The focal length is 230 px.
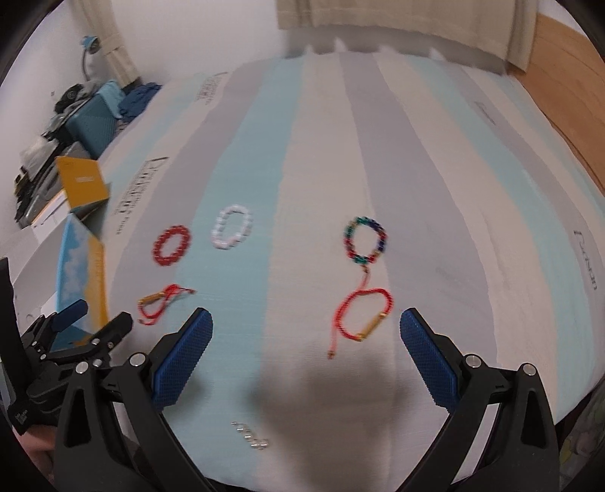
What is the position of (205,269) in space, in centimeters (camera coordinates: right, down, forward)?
(-14.7, 3.2, 30.7)

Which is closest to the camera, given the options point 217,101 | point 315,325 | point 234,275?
point 315,325

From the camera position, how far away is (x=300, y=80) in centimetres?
65.5

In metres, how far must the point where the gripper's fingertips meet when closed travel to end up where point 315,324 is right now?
0.137

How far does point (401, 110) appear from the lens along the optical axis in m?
0.510

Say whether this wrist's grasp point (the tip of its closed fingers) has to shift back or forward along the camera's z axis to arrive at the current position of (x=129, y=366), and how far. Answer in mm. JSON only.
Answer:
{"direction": "back", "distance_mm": 73}

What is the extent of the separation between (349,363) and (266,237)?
0.199 meters

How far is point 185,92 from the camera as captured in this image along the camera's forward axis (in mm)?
750

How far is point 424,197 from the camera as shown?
0.339 m

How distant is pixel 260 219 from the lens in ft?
1.131

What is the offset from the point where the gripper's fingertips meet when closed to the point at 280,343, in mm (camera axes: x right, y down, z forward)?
(-34, 73, 119)

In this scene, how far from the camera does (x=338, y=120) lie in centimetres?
49.5

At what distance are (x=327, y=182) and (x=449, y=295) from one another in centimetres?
25.4

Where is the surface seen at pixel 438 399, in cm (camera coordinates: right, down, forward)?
(4.8, 5.7, 6.4)

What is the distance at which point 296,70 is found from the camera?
70.2 centimetres

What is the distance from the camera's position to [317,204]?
0.349 meters

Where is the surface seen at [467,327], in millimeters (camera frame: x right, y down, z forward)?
(197, 100, 228)

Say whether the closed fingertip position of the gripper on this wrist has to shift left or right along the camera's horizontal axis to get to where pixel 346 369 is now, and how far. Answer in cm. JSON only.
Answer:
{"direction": "right", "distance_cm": 3.9}

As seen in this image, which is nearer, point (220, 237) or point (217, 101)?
point (220, 237)

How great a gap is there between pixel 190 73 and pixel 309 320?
1.284 m

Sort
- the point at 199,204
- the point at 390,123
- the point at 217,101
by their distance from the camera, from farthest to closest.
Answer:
1. the point at 217,101
2. the point at 390,123
3. the point at 199,204

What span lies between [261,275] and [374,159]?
291 millimetres

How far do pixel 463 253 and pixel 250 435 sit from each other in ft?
1.177

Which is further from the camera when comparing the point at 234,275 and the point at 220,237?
the point at 220,237

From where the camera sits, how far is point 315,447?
0.593ft

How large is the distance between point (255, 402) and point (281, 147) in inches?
17.58

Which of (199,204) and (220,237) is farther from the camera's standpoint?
(199,204)
